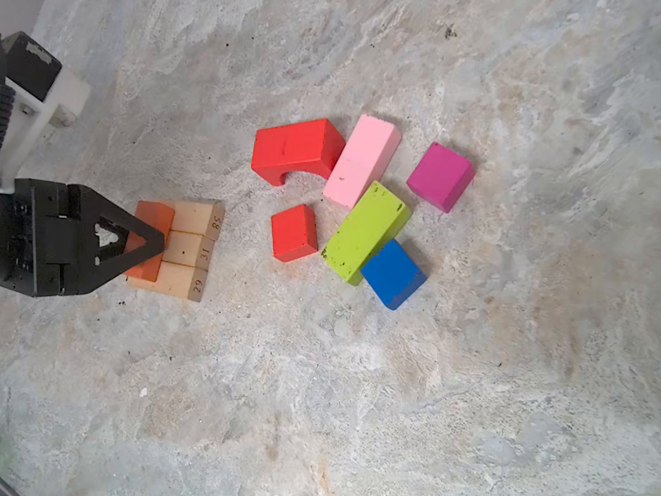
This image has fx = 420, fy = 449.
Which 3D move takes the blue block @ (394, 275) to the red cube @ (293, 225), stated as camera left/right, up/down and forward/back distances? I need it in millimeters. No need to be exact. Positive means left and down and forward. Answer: (69, -36, 42)
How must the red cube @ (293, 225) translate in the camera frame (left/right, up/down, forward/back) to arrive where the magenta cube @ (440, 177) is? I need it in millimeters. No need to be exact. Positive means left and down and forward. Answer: (-98, -21, -42)
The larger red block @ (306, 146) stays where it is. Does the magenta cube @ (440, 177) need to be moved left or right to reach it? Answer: left
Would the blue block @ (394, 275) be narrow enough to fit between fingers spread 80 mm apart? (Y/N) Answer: Y
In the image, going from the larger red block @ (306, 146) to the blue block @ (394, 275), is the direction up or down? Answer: down
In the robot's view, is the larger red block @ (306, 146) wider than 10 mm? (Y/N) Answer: Y
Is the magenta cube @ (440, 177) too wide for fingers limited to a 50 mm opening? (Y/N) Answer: N
